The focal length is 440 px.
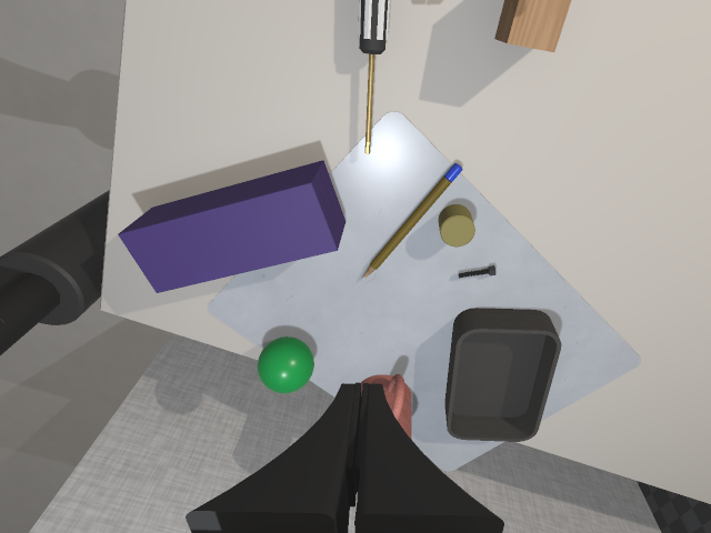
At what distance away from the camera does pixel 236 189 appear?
39.0cm

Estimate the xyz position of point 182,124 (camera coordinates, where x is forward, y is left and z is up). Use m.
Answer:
(0.386, 0.146, 0.121)

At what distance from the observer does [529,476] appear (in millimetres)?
905

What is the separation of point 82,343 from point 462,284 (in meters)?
1.36

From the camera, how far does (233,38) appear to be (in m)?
0.35

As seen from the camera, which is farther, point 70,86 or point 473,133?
point 70,86

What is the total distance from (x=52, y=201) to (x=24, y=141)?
0.15 m

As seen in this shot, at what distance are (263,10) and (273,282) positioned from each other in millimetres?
244

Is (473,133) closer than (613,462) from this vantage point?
Yes

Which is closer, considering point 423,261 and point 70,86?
point 423,261

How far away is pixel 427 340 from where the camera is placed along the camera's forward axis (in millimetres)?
478

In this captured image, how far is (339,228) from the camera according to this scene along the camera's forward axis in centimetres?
38.6

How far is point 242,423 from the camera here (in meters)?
0.79

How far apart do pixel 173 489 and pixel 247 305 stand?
37.4cm

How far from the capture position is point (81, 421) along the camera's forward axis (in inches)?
62.98

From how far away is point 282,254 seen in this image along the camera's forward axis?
37.3cm

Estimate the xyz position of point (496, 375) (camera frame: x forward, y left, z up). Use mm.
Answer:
(491, -162, -126)
